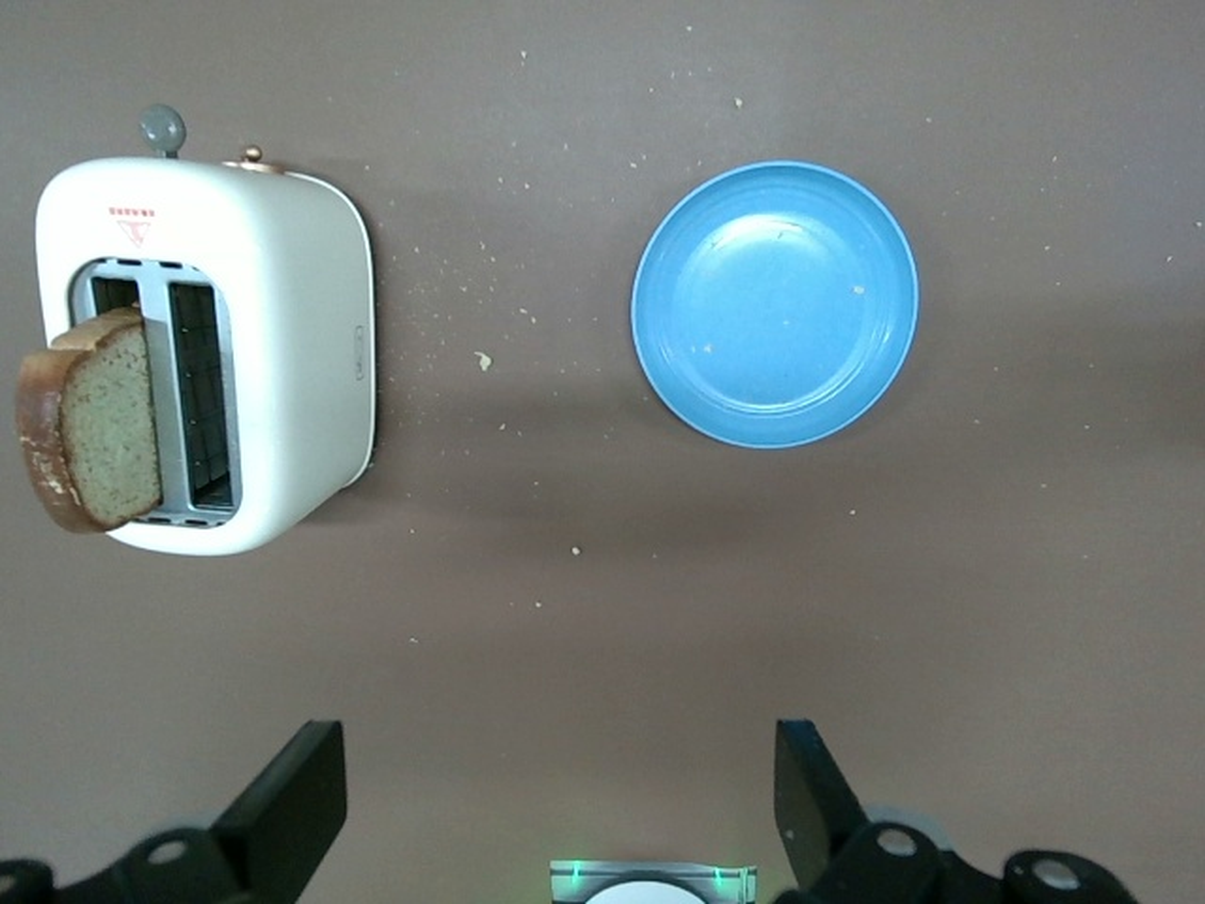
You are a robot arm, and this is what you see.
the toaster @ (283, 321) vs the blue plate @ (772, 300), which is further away For the toaster @ (283, 321) versus the blue plate @ (772, 300), the deeper object is the blue plate.
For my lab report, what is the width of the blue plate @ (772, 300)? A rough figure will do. The true width of the blue plate @ (772, 300) is 20 cm.
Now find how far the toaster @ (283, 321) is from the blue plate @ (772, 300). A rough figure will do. The straight-line distance between the blue plate @ (772, 300) and the toaster @ (283, 321) is 32 cm.
